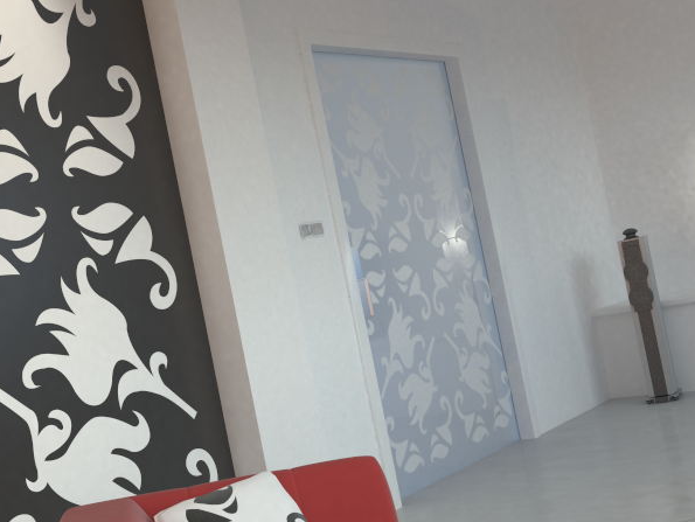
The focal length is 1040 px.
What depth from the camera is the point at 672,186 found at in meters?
7.59

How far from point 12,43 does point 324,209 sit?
5.99 feet

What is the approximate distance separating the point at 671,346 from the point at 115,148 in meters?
4.35

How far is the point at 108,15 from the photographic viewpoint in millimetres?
4465

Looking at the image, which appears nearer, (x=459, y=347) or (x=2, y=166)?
(x=2, y=166)

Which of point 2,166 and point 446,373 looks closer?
point 2,166

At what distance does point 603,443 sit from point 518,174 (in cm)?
194

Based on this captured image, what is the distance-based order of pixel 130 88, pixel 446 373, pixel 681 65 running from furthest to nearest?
1. pixel 681 65
2. pixel 446 373
3. pixel 130 88

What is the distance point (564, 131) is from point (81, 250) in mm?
4414

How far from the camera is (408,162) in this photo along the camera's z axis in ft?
20.2

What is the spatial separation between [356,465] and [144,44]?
2.35 m

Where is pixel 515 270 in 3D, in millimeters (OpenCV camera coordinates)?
(1096, 61, 6708)

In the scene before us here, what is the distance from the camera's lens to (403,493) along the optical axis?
18.4ft

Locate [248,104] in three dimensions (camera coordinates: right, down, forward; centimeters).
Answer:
(-45, -72, 475)

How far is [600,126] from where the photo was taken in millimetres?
7892

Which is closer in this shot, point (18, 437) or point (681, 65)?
point (18, 437)

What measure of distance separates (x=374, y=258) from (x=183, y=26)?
180cm

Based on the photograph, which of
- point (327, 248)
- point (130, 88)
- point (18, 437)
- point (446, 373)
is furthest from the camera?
point (446, 373)

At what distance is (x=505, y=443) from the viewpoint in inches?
254

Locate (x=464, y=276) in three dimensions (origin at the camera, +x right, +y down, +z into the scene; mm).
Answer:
(725, 94, 6399)

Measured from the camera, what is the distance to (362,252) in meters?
5.67

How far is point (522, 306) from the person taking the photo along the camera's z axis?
6698mm

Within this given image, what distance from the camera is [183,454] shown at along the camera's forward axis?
173 inches
